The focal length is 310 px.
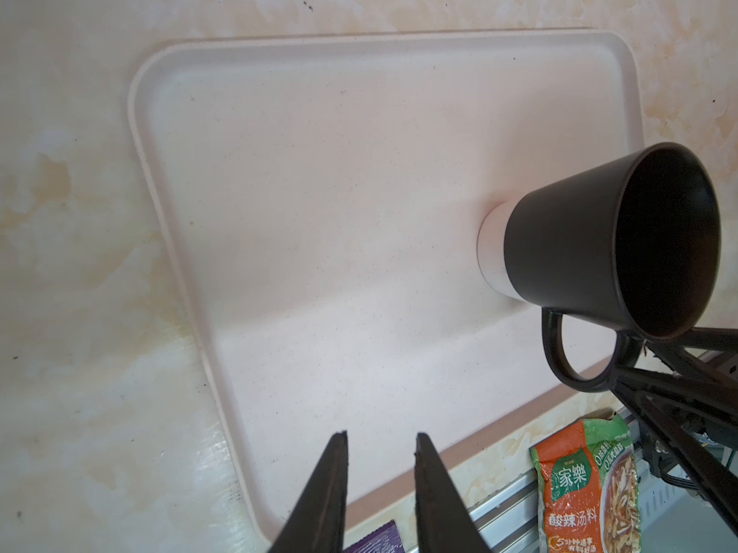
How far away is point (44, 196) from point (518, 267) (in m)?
0.247

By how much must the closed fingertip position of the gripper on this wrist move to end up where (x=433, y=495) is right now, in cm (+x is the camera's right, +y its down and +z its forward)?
(1.0, -0.4, -2.7)

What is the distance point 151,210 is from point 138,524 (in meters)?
0.154

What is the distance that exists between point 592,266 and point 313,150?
15.7cm

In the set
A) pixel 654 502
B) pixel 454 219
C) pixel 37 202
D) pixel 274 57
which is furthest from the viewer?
pixel 654 502

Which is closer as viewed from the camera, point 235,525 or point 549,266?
point 549,266

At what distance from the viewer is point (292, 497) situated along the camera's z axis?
192 millimetres

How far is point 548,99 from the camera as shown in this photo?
0.241m

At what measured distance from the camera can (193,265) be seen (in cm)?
16.9

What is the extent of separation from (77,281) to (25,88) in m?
0.085

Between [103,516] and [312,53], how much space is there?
260 millimetres

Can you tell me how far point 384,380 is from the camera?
0.680 feet

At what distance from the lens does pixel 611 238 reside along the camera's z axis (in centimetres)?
12.6

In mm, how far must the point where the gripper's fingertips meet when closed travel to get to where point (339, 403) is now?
108

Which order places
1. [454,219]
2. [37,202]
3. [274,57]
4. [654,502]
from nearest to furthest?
[37,202] → [274,57] → [454,219] → [654,502]

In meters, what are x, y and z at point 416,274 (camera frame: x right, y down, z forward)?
(0.033, -0.001, 0.211)

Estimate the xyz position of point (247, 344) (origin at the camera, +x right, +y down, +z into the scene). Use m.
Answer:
(-0.068, 0.036, 0.179)

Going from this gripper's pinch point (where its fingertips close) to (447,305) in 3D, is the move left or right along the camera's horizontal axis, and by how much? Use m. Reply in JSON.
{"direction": "right", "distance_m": 0.053}

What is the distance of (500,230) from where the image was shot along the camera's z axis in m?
0.202

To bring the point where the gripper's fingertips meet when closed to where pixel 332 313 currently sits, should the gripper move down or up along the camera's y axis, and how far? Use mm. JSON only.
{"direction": "up", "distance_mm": 28}

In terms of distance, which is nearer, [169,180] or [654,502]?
[169,180]

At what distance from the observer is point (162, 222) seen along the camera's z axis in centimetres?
16.0

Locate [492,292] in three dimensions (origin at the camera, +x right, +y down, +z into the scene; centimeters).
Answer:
(9.5, 1.1, 23.2)

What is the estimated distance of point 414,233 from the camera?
0.684 feet

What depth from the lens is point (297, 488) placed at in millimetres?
193

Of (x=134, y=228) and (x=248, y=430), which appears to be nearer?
(x=134, y=228)

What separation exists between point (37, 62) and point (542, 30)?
317 millimetres
